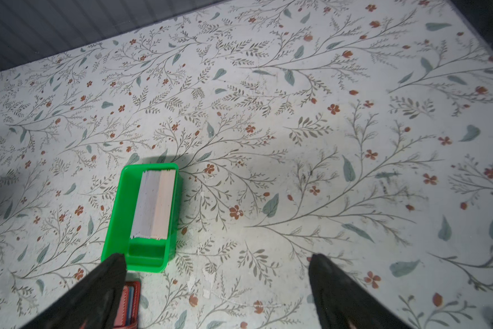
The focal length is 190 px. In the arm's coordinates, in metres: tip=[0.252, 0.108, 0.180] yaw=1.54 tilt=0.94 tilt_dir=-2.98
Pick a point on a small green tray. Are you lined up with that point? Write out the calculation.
Small green tray: at (147, 253)
Spot straight below the gripper: (249, 257)
Error right in the picture ≈ -0.146 m
Error up in the picture ≈ 0.005 m
Picture right, in the arm's axes = (cos(yaw), sin(yaw)) = (cos(1.54), sin(1.54)) = (0.031, 1.000)
Picture up, in the arm's axes = (-sin(yaw), cos(yaw)) = (-1.000, 0.031)
Move = error right × picture right + error up × picture up = -0.146 × (0.031, 1.000) + 0.005 × (-1.000, 0.031) = (-0.010, -0.146) m
Target = tip + move = (0.252, 0.108) + (-0.010, -0.146) = (0.242, -0.038) m
Length of the move = √((-0.010)² + (-0.146)²) = 0.146 m
Lined up (within 0.02 m)? 0.146 ≥ 0.02, so no
